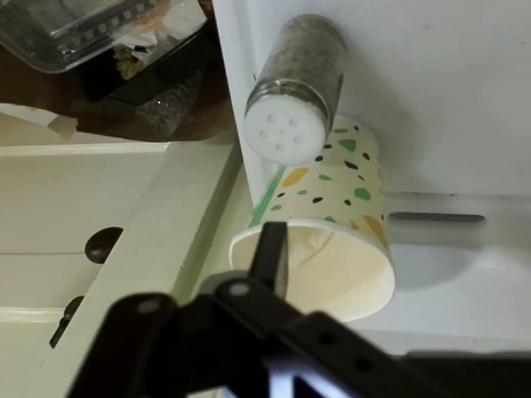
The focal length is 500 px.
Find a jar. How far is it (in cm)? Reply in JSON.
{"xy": [296, 92], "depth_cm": 22.8}
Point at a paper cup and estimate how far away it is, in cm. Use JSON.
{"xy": [323, 196], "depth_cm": 26.0}
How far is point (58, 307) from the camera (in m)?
0.666
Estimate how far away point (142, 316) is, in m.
0.103
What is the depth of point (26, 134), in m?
1.038
